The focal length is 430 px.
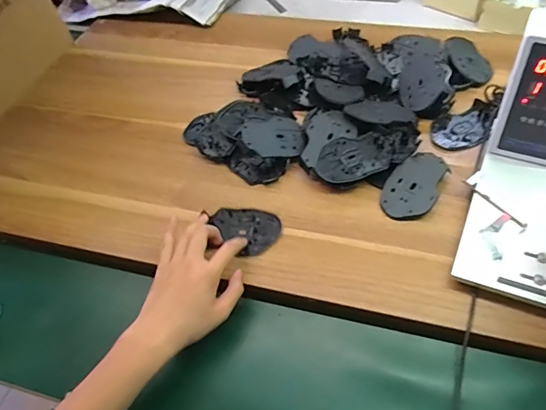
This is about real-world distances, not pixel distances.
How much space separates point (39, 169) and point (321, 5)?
0.664 metres

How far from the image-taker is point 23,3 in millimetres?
838

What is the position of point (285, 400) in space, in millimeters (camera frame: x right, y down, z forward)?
(15, 221, 479)

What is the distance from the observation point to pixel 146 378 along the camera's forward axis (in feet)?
1.504

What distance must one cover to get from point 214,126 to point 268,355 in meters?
0.363

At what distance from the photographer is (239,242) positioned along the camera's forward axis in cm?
54.6

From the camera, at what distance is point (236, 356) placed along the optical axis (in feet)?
1.713

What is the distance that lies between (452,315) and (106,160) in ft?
1.952

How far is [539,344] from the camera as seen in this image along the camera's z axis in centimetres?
42.0

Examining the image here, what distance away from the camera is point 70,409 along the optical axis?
437 mm

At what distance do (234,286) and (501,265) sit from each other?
1.033 feet

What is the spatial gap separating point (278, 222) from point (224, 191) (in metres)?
0.103

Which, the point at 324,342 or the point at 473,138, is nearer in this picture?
the point at 324,342

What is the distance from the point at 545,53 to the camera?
0.441m

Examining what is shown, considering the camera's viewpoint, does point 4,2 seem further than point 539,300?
Yes

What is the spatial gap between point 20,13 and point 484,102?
32.08 inches

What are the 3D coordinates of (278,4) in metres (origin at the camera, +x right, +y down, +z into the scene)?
(0.017, -0.449, 0.982)

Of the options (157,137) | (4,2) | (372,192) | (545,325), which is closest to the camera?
(545,325)

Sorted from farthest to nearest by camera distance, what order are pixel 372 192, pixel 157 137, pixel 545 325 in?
1. pixel 157 137
2. pixel 372 192
3. pixel 545 325

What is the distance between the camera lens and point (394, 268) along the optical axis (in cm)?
51.8

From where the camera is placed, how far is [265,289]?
21.29 inches

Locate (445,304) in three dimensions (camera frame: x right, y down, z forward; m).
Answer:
(0.203, 0.117, 0.478)

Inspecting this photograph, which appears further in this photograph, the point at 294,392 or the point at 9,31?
the point at 9,31
